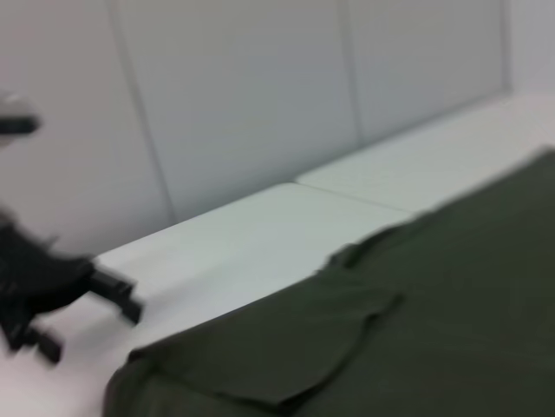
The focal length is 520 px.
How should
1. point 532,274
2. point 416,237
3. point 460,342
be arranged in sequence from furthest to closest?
point 416,237 → point 532,274 → point 460,342

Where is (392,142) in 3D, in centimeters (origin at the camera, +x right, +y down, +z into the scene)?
(21.1, -12.8, 101.1)

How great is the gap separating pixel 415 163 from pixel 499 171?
0.15 m

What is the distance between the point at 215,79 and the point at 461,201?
47.1 centimetres

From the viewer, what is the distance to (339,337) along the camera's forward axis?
450 millimetres

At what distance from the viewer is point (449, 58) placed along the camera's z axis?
112.4cm

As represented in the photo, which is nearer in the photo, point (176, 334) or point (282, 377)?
point (282, 377)

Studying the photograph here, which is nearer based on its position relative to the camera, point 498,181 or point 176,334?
point 176,334

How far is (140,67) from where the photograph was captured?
849 mm

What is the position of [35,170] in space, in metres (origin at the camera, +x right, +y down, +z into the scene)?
(-0.377, -0.060, 0.810)

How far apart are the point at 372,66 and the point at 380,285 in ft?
2.11

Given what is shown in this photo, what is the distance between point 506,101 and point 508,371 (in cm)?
85.7

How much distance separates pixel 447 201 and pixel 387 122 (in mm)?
449

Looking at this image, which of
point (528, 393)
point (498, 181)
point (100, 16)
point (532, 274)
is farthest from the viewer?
point (100, 16)

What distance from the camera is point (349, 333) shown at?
0.45 m

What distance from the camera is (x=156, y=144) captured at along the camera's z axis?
2.911 ft

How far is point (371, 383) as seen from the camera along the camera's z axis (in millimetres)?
389

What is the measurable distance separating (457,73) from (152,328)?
87.9 cm

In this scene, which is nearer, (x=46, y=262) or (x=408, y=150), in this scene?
(x=46, y=262)

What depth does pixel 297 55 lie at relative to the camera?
0.96 meters

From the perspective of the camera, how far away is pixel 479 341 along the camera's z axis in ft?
1.31

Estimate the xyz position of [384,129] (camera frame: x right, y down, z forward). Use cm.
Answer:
(21.1, -16.8, 109.2)

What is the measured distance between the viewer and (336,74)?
1.01 meters
